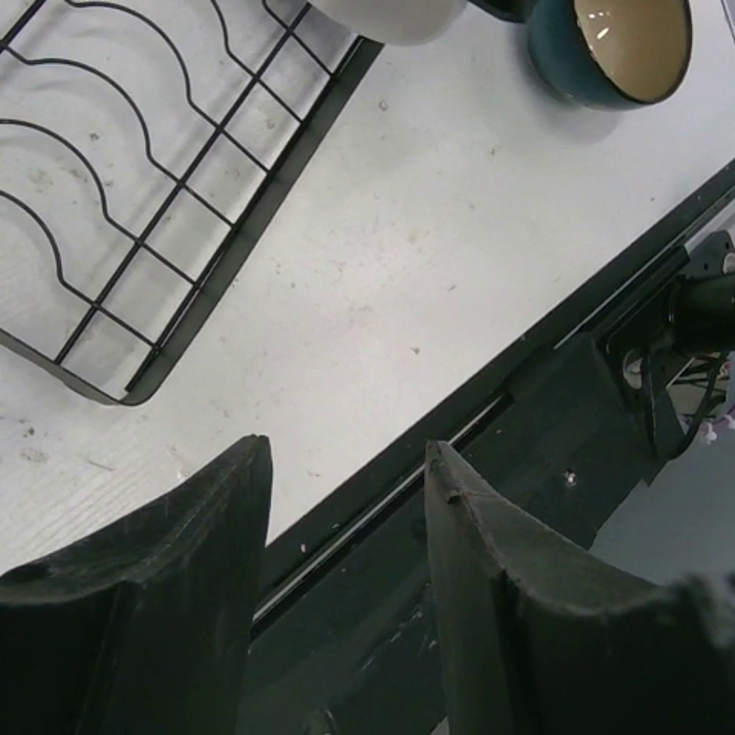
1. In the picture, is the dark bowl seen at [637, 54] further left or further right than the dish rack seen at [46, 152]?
right
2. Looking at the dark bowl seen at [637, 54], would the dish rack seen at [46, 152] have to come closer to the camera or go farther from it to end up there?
farther
